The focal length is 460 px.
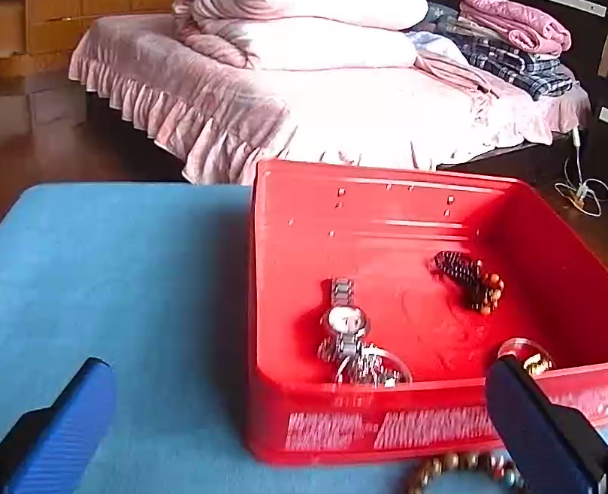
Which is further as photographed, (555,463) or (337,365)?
(337,365)

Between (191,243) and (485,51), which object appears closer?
(191,243)

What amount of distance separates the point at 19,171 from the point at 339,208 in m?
1.66

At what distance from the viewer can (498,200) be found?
0.41 meters

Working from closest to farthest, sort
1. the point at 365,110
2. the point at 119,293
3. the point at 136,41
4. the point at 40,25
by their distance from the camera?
the point at 119,293, the point at 365,110, the point at 136,41, the point at 40,25

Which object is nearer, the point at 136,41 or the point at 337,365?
the point at 337,365

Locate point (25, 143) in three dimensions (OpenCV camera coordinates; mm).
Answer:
(-1256, -453, 1778)

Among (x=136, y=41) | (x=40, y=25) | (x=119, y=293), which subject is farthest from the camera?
(x=40, y=25)

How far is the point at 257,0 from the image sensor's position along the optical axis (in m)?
0.99

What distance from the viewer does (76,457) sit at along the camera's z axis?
8.3 cm

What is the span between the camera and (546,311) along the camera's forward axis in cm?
34.6

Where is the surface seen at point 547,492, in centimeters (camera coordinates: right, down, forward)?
(4.8, 4.9, 7.3)

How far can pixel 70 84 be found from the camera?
2.62 metres

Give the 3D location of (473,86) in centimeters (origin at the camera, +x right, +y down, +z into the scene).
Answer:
(55.5, -51.9, 137.7)

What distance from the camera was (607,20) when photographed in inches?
71.70

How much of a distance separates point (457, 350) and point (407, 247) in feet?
0.41

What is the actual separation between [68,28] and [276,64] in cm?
248.4

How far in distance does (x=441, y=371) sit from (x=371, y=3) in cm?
118.0

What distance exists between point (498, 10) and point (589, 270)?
166.6cm

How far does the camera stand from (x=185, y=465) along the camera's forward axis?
0.700ft

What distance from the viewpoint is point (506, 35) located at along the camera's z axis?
5.059 ft

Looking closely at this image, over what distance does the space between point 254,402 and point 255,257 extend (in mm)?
83

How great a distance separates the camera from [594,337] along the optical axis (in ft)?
0.95
